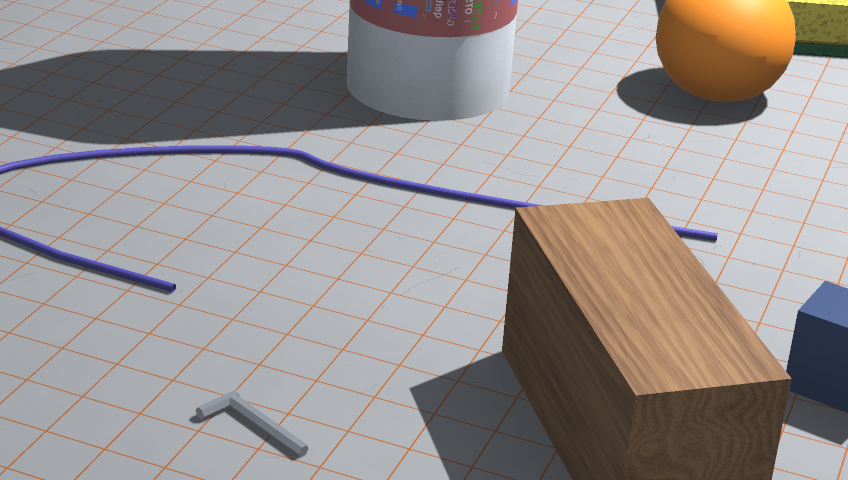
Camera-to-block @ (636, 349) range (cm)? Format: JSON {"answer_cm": 48.8}
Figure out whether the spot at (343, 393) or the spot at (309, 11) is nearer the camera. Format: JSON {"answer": "spot at (343, 393)"}
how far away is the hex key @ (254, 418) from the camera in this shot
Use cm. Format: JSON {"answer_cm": 53.9}
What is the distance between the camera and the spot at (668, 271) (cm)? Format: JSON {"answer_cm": 52.9}
